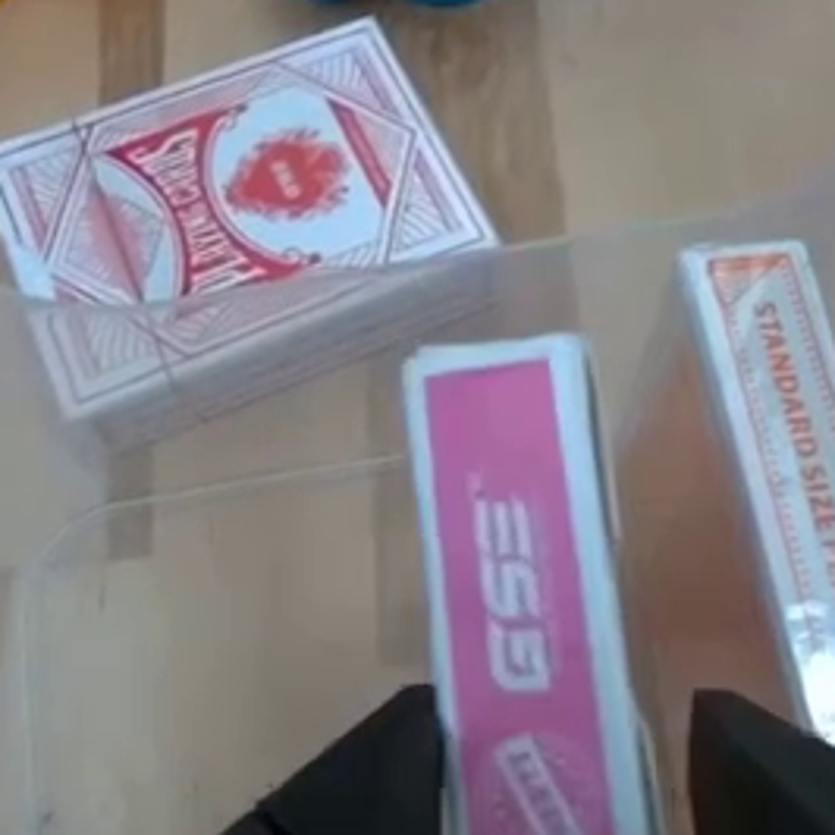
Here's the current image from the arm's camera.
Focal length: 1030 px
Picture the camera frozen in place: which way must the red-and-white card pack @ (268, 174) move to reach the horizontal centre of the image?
right
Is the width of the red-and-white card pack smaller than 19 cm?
yes
